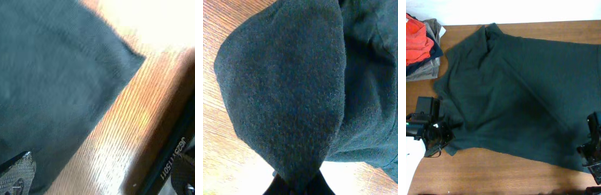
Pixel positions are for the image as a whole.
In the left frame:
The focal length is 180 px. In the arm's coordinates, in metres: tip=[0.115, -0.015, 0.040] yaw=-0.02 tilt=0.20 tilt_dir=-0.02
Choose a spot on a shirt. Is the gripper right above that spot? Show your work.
Shirt: at (12, 70)
Where the gripper would land: (89, 113)
Error right in the picture ≈ -0.052 m
Error up in the picture ≈ 0.039 m
Picture right, in the arm's axes = (cos(yaw), sin(yaw)) = (cos(-0.02), sin(-0.02)) = (1.000, -0.020)
Picture up, in the arm's axes = (-sin(yaw), cos(yaw)) = (0.020, 1.000)
Move = error right * picture right + error up * picture up = -0.052 * (1.000, -0.020) + 0.039 * (0.020, 1.000) = (-0.051, 0.040) m
Target = tip + move = (0.115, -0.015) + (-0.051, 0.040) = (0.064, 0.025) m
Distance to move = sqrt((-0.051)^2 + 0.040^2) = 0.065 m
Lined up (within 0.02 m)? 0.065 >= 0.02, so no
